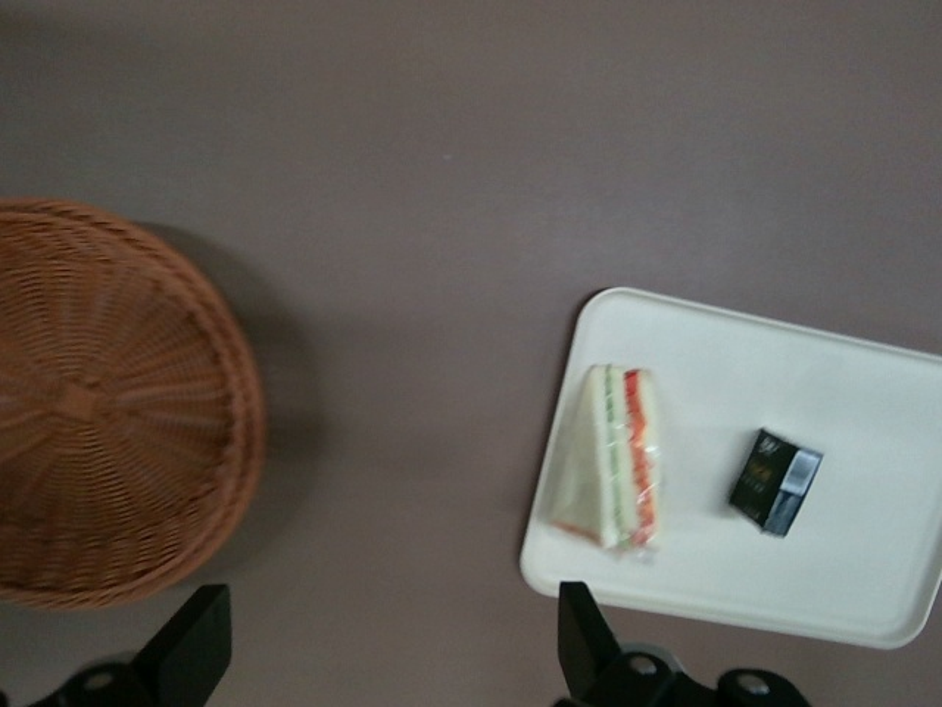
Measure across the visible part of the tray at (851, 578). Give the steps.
Real size ≈ 27.0 cm
Edges: (718, 621), (784, 324)
Size in pixels = √((784 − 718)² + (621 − 324)²) = 304 px
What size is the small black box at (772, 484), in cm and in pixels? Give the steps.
Real size ≈ 6.8 cm
Edges: (755, 522), (792, 443)
Size in pixels = √((792 − 755)² + (522 − 443)²) = 87 px
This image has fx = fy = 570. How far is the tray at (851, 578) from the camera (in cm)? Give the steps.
Distance = focal length × real size / size in pixels = 570 × 27.0 / 304 = 50.6 cm
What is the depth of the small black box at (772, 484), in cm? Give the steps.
Distance = focal length × real size / size in pixels = 570 × 6.8 / 87 = 44.6 cm
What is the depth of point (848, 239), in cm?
46.0
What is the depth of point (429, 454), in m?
0.47
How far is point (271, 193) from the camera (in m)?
0.43
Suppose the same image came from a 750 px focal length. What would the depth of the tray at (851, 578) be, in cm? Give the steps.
Distance = focal length × real size / size in pixels = 750 × 27.0 / 304 = 66.6 cm
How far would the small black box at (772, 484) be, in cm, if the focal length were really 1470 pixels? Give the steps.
Distance = focal length × real size / size in pixels = 1470 × 6.8 / 87 = 114.9 cm
